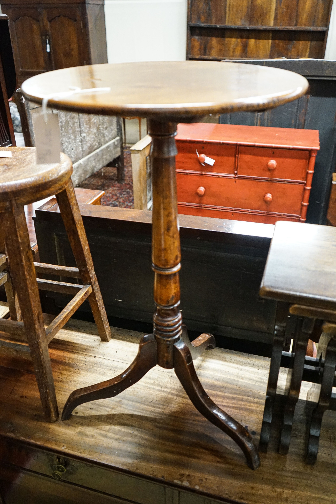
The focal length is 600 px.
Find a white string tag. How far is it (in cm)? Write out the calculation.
Pixel: (52, 126)
Endpoints: (36, 161), (74, 86)
Apparent size = √((74 − 36)² + (161 − 86)²) = 84 px
Actual size ≈ 13.7 cm
Distance from the camera = focal length × actual size ÷ apparent size = 600 × 13.7 ÷ 84 = 97.9 cm
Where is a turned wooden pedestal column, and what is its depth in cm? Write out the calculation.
Pixel: (164, 241)
Endpoints: (162, 122), (168, 366)
Apparent size = √((168 − 162)² + (366 − 122)²) = 244 px
Actual size ≈ 43.2 cm
Distance from the camera = focal length × actual size ÷ apparent size = 600 × 43.2 ÷ 244 = 106.2 cm
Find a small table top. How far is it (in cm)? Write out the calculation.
Pixel: (167, 89)
Endpoints: (23, 89), (308, 85)
Apparent size = √((308 − 23)² + (89 − 85)²) = 285 px
Actual size ≈ 44.3 cm
Distance from the camera = focal length × actual size ÷ apparent size = 600 × 44.3 ÷ 285 = 93.3 cm
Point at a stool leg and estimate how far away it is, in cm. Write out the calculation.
Pixel: (83, 256)
Endpoints: (68, 182), (107, 340)
Apparent size = √((107 − 68)² + (340 − 182)²) = 163 px
Actual size ≈ 34.8 cm
Distance from the camera = focal length × actual size ÷ apparent size = 600 × 34.8 ÷ 163 = 128.1 cm
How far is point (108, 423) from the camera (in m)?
1.236
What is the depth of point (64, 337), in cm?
149.5
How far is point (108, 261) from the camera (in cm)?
143.4
